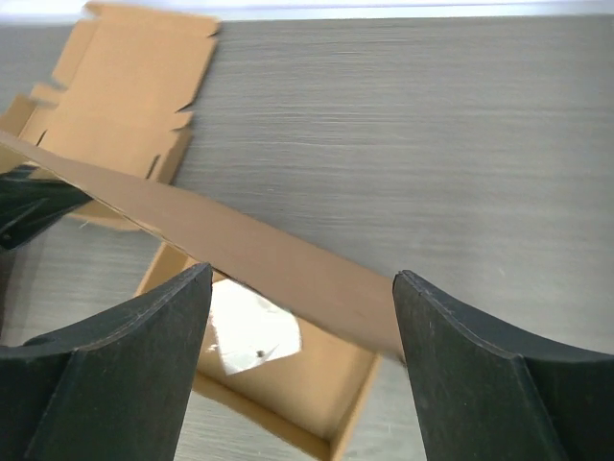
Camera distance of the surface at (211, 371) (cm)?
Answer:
42.9 centimeters
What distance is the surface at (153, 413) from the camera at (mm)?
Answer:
96 millimeters
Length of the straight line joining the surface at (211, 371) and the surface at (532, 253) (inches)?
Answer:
15.2 inches
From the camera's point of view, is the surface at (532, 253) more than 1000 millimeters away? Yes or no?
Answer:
No
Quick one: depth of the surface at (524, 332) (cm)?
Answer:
8.5 centimeters
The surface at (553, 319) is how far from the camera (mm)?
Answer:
395 millimeters
